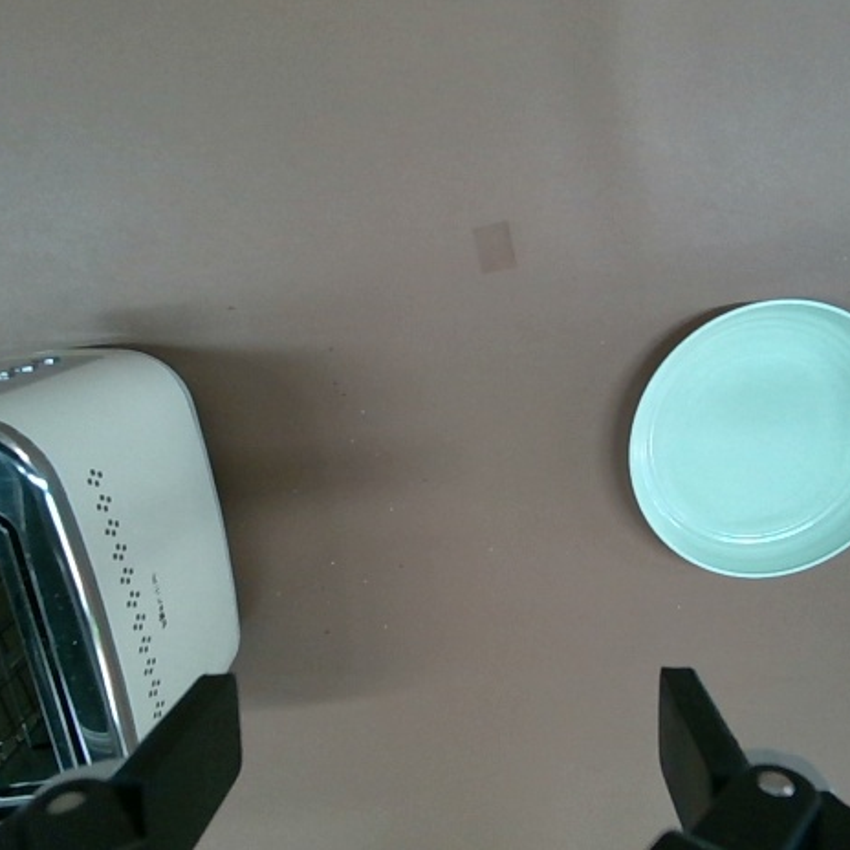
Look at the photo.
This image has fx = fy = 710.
If someone dragged the pale green plate seen at (775, 424) to the toaster seen at (72, 594), would that drag bring the object closer to the camera or farther from it? closer
For the pale green plate seen at (775, 424) to reach the toaster seen at (72, 594), which vertical direction in the image does it need to move? down
which way should the toaster seen at (72, 594) move sideways to be horizontally centered in the image? one word please. right
From the wrist camera's view, toward which side should the pale green plate seen at (775, 424) be moved to get in line with the gripper? left
